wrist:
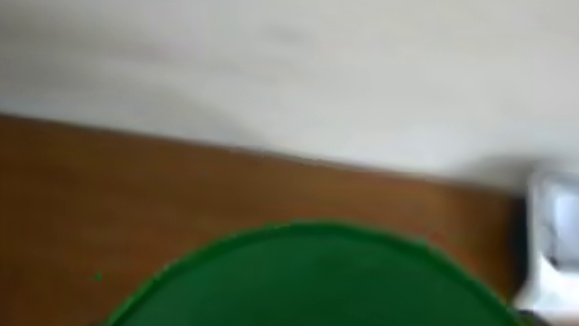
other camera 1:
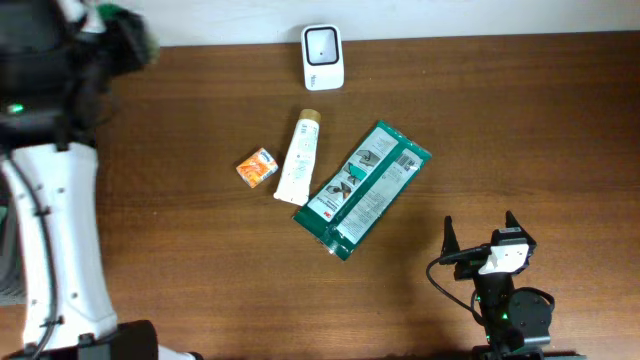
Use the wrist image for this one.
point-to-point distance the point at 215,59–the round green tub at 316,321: 17.3 inches
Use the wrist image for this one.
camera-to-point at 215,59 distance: 19.1 inches
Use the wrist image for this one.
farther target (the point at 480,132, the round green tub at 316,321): The point at 480,132
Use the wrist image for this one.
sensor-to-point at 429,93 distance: 19.1 inches
